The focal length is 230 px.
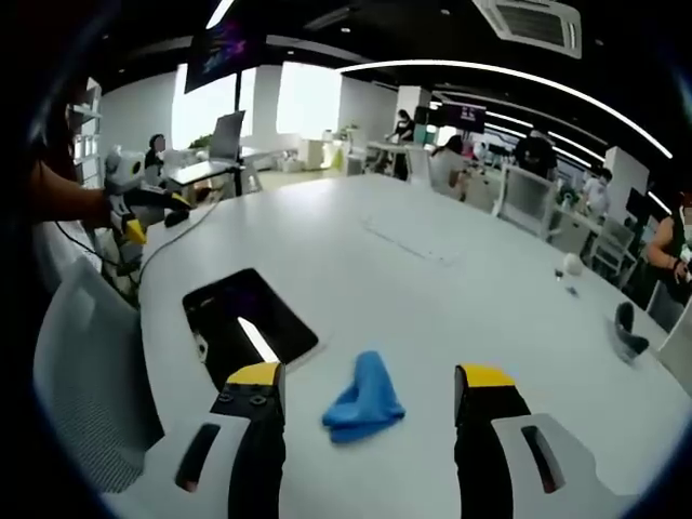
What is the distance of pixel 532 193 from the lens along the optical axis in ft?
3.780

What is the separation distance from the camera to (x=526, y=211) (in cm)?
125.0

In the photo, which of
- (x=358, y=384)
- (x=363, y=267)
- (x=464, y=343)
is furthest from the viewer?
(x=363, y=267)

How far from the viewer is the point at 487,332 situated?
0.333 meters

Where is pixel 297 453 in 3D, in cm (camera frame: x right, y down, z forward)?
(-6.2, 19.3, 16.9)

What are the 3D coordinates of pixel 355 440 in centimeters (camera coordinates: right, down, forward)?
(-0.3, 18.5, 18.9)

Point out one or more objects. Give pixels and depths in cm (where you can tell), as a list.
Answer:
- crumpled blue cleaning cloth (363, 401): 20.8 cm
- dark rectangular mirror (247, 322)
- white table (454, 281): 44.7 cm

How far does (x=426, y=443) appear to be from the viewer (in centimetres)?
18.7

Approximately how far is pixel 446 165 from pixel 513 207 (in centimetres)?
90.1

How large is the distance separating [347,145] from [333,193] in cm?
325.0

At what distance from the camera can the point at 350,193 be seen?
2.915 feet

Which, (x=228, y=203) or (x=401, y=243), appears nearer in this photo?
(x=401, y=243)

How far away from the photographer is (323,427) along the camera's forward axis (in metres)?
0.199

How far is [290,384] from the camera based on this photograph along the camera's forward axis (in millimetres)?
239

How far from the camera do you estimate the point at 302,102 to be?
166.95 inches

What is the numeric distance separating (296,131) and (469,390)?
5.674m

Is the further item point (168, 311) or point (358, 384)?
point (168, 311)

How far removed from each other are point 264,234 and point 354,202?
362mm
